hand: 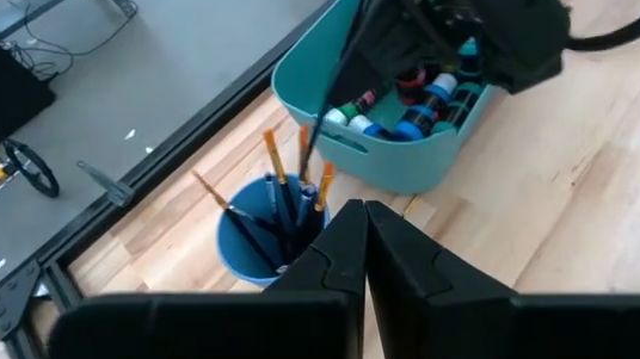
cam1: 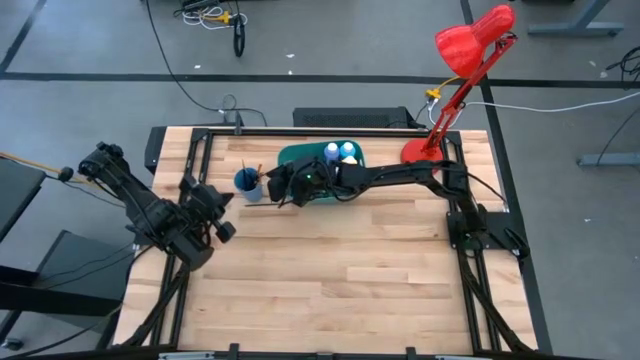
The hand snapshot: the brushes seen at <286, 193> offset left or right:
Left 0.05 m.
